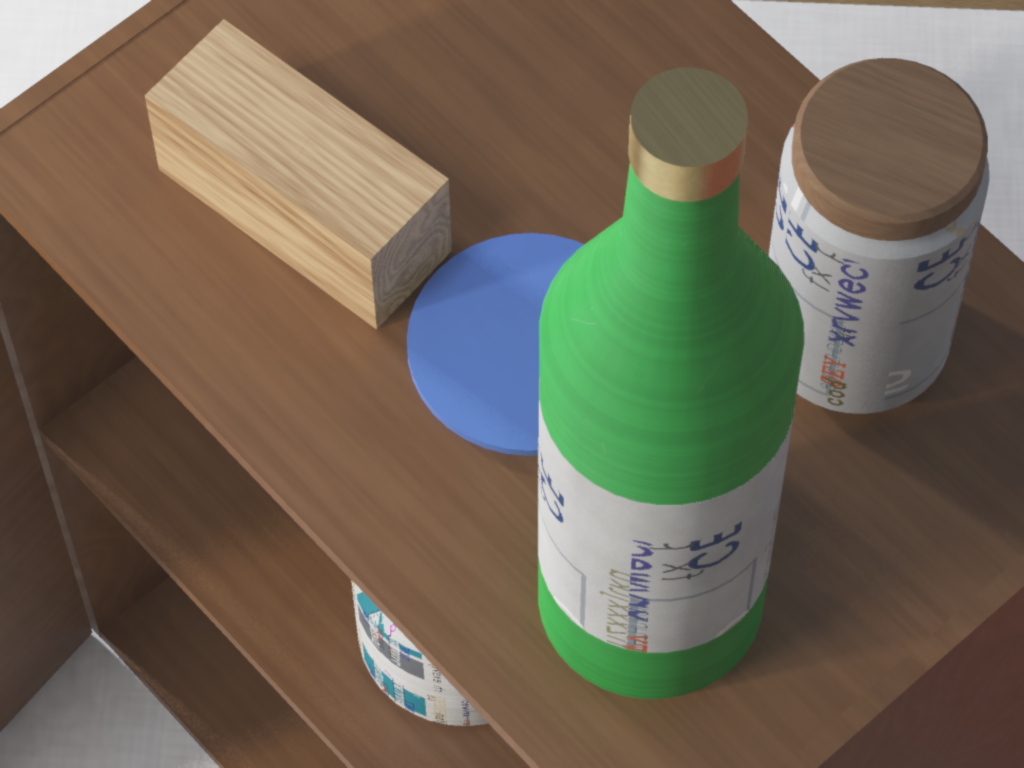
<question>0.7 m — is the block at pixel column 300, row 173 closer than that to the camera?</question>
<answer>nope</answer>
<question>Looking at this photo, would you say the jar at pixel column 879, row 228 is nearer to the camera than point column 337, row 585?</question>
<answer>yep</answer>
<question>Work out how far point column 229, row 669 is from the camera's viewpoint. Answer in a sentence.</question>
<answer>Point column 229, row 669 appears at a camera distance of 1.549 m.</answer>
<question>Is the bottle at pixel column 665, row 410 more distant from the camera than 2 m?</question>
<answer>nope</answer>
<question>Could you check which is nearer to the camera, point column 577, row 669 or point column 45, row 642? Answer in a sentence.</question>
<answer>Of the two, point column 577, row 669 and point column 45, row 642, the one nearest the camera is point column 577, row 669.</answer>
